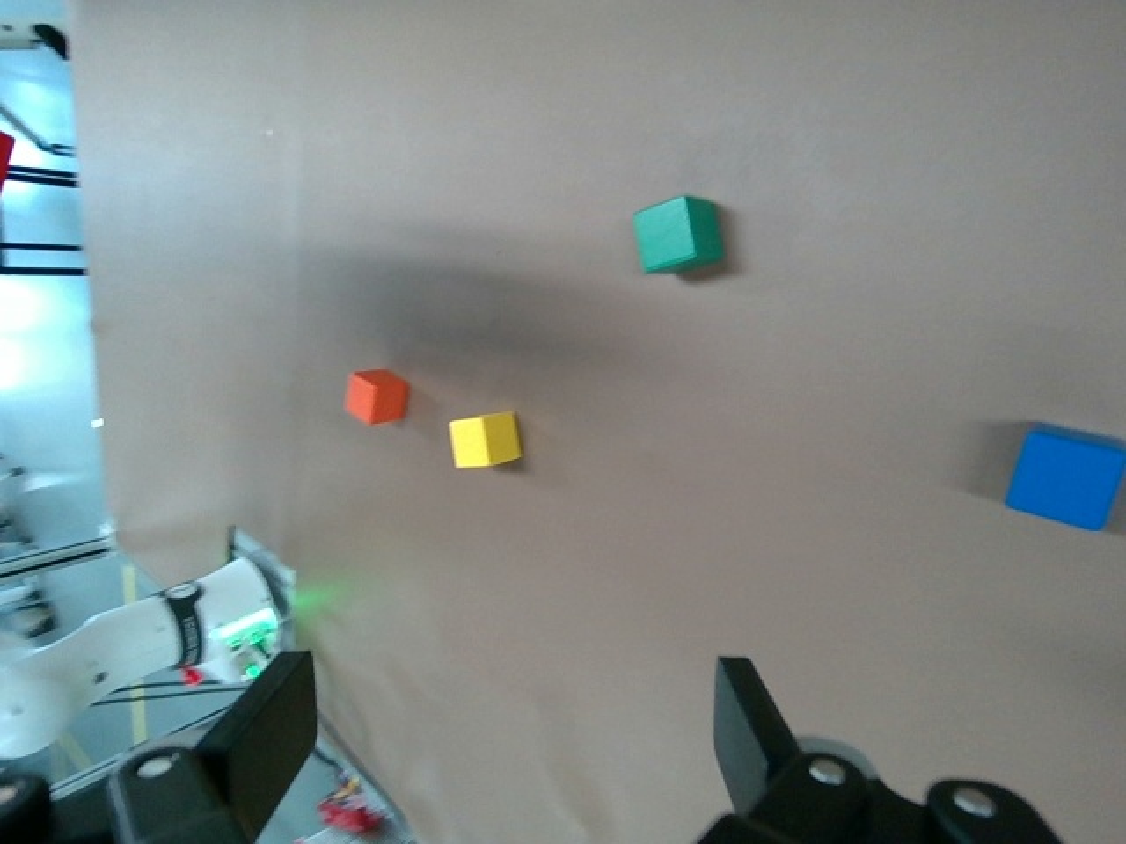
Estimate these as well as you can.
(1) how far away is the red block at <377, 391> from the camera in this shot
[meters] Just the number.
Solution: 0.80
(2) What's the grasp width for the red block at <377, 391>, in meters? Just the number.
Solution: 0.07
